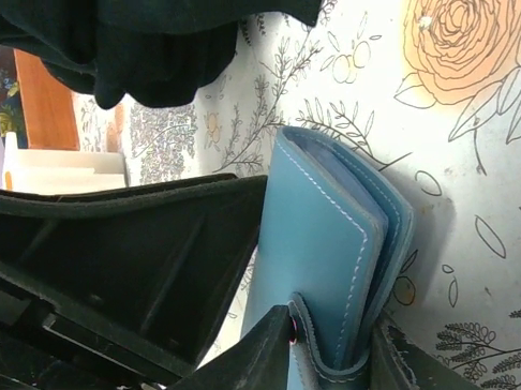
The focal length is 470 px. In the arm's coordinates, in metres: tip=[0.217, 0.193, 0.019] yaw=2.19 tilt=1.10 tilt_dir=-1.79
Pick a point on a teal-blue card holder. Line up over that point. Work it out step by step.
Teal-blue card holder: at (323, 236)
Where the gripper would land: (328, 319)
Offset right in the image ≈ 0.009 m
Offset up in the image ≈ 0.028 m
Image right, in the arm's axes = (cos(yaw), sin(yaw)) = (cos(2.19), sin(2.19)) = (-0.580, 0.814)
Image up, in the arm's axes = (-sin(yaw), cos(yaw)) = (-0.814, -0.580)
Move = offset right × image right + offset up × image up = 0.009 × (-0.580, 0.814) + 0.028 × (-0.814, -0.580) = (-0.028, -0.009) m
New position = tip + move = (0.217, 0.193) + (-0.028, -0.009) = (0.189, 0.184) m
Length of the move = √((-0.028)² + (-0.009)²) = 0.029 m
Already lined up (within 0.02 m)? 0.029 ≥ 0.02, so no
